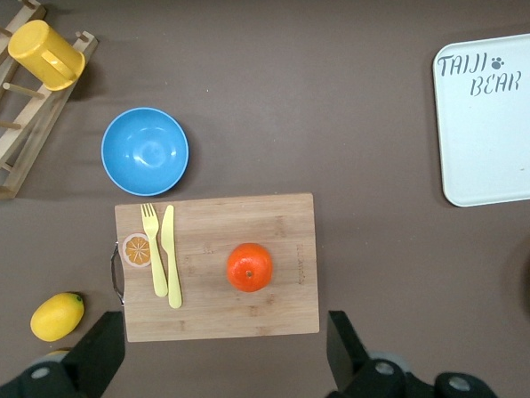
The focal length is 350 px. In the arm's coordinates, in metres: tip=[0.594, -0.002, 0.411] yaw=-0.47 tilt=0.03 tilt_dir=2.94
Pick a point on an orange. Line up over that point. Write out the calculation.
Orange: pixel (250, 264)
Going straight down, the gripper lands at: (250, 202)
Error right in the image ≈ -0.001 m
Error up in the image ≈ -0.087 m
Image right, in the arm's axes = (cos(yaw), sin(yaw)) = (cos(-0.47), sin(-0.47)) = (0.892, -0.453)
Image up, in the arm's axes = (-sin(yaw), cos(yaw)) = (0.453, 0.892)
Move = error right · image right + error up · image up = -0.001 · (0.892, -0.453) + (-0.087) · (0.453, 0.892) = (-0.040, -0.077) m
Target = tip + move = (0.594, -0.002) + (-0.040, -0.077) = (0.554, -0.079) m
Distance to move = √((-0.040)² + (-0.077)²) = 0.087 m
Lined up already (within 0.02 m)? 0.087 ≥ 0.02, so no
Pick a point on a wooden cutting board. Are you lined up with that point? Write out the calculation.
Wooden cutting board: pixel (211, 226)
Going straight down, the gripper lands at: (250, 202)
Error right in the image ≈ -0.066 m
Error up in the image ≈ -0.040 m
Image right, in the arm's axes = (cos(yaw), sin(yaw)) = (cos(-0.47), sin(-0.47)) = (0.892, -0.453)
Image up, in the arm's axes = (-sin(yaw), cos(yaw)) = (0.453, 0.892)
Move = error right · image right + error up · image up = -0.066 · (0.892, -0.453) + (-0.040) · (0.453, 0.892) = (-0.077, -0.006) m
Target = tip + move = (0.594, -0.002) + (-0.077, -0.006) = (0.517, -0.008) m
Distance to move = √((-0.077)² + (-0.006)²) = 0.077 m
Lined up (within 0.02 m)? 0.077 ≥ 0.02, so no
